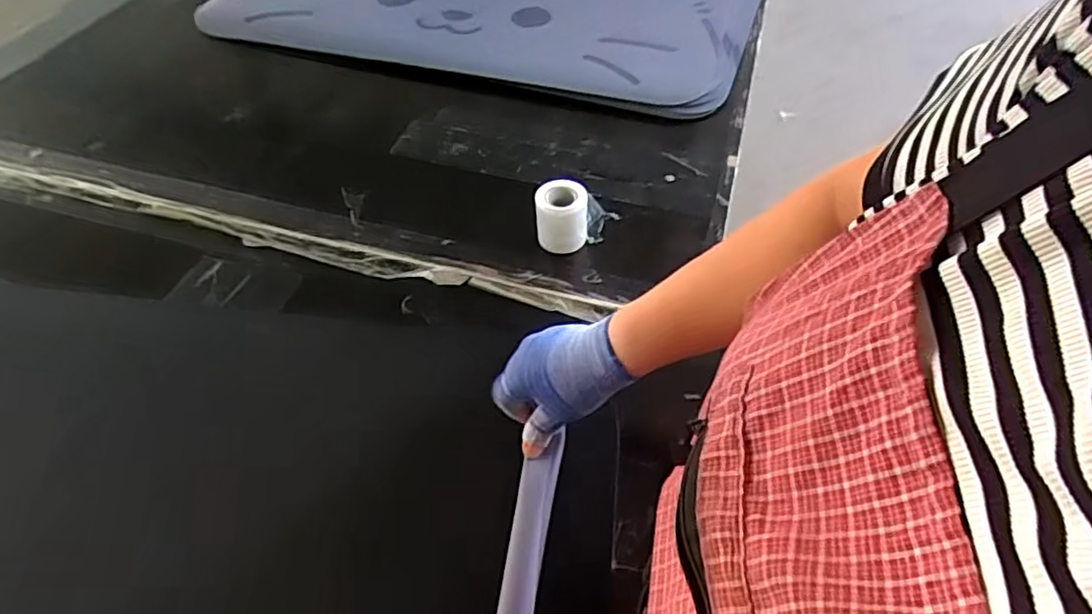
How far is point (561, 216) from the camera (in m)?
0.694
